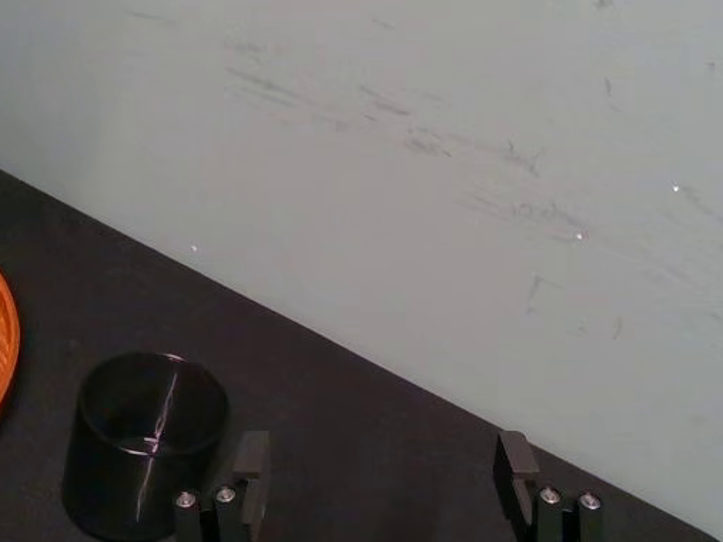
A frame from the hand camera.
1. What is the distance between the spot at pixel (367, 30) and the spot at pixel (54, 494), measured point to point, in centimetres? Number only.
33.8
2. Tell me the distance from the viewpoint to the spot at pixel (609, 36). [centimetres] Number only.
35.4
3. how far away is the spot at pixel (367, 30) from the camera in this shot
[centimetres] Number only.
39.4
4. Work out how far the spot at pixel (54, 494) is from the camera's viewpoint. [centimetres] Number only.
26.3
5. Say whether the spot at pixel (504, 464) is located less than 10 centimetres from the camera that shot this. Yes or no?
no
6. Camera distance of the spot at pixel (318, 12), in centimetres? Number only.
39.9
